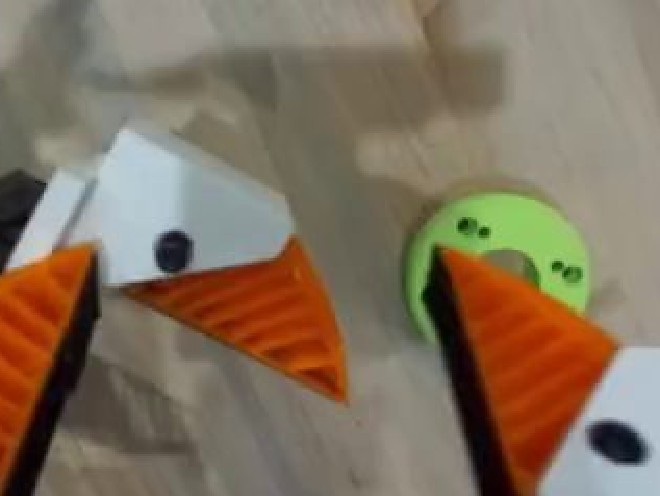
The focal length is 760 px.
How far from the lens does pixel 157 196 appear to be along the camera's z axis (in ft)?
0.621

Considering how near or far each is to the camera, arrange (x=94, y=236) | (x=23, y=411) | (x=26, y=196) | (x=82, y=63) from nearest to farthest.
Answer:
(x=23, y=411) → (x=94, y=236) → (x=26, y=196) → (x=82, y=63)

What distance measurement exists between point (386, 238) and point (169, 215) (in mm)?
210

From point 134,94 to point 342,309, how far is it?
150 millimetres

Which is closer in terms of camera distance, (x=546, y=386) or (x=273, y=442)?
(x=546, y=386)

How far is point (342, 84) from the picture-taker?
37.0cm

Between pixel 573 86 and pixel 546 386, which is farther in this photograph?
pixel 573 86

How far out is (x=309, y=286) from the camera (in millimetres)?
207

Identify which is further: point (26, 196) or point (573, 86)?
point (573, 86)

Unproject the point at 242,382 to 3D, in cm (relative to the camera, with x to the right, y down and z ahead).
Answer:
(-4.7, 7.1, 40.0)

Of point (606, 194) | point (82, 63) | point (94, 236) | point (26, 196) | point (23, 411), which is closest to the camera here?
point (23, 411)

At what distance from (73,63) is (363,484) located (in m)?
0.265

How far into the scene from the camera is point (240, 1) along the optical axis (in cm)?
35.7

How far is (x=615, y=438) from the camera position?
0.422ft

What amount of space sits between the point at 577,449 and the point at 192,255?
10.6cm

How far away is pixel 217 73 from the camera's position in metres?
0.364

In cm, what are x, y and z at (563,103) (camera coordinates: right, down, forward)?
(11.1, -7.0, 38.1)

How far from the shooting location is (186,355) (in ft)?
1.297

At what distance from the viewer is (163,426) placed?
1.313 feet

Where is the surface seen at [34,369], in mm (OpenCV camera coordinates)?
(-52, 22, 130)

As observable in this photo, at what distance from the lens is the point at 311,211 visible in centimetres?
38.3

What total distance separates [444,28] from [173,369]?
0.717 feet

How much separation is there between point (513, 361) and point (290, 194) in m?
0.244
